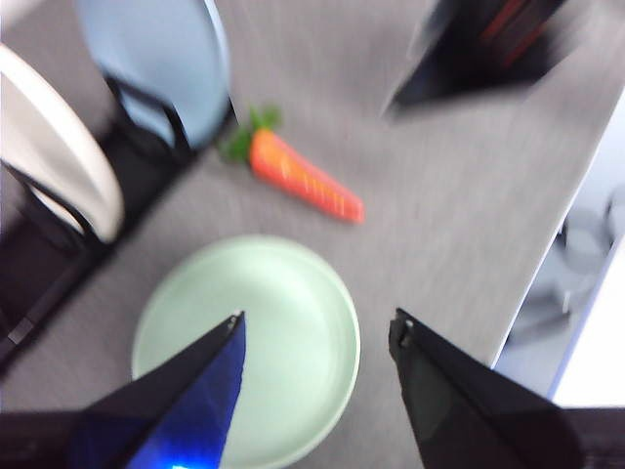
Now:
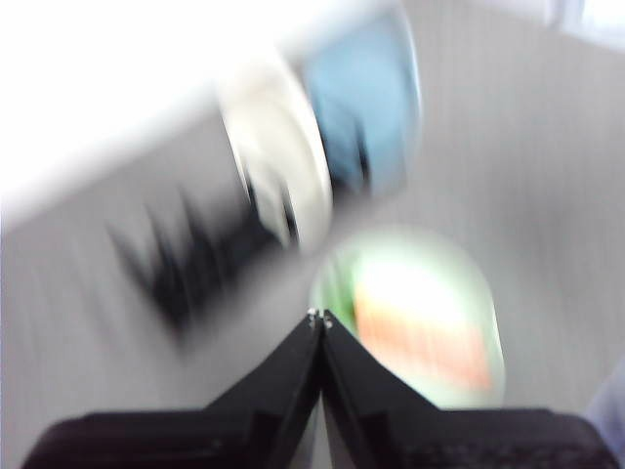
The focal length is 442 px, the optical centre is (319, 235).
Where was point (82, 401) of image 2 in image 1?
out of view
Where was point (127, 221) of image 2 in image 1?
out of view
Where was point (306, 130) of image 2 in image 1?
[33, 98]
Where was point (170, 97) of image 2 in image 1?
out of view
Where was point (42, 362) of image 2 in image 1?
out of view
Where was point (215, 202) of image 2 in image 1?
out of view
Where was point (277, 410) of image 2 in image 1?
on the gripper
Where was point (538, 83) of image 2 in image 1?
out of view
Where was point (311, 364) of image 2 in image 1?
on the gripper
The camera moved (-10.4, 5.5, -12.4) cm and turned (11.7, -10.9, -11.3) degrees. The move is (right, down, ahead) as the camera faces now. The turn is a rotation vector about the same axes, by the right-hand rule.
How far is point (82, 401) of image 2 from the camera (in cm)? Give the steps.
Same point in image 1: out of view, so can't triangulate
Depth ≈ 51.0 cm
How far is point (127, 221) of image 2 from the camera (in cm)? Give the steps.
Same point in image 1: out of view, so can't triangulate
Depth ≈ 68.2 cm
